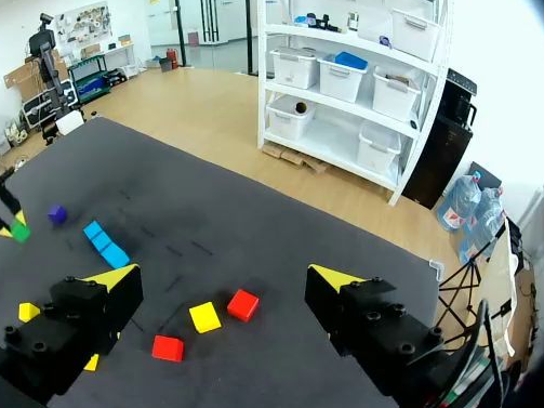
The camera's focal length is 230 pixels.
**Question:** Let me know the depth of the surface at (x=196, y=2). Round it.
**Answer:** 8 ft

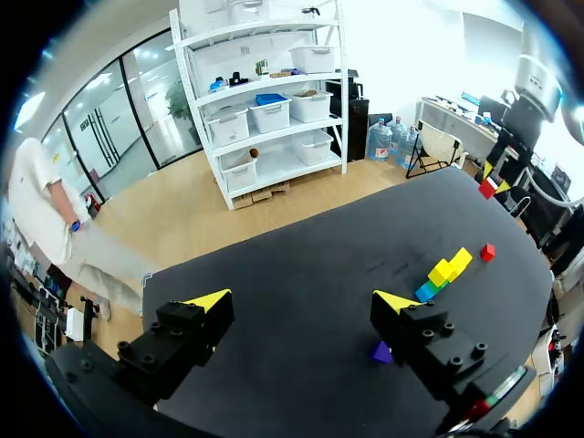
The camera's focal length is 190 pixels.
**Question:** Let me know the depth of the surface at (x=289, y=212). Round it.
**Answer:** 5 ft

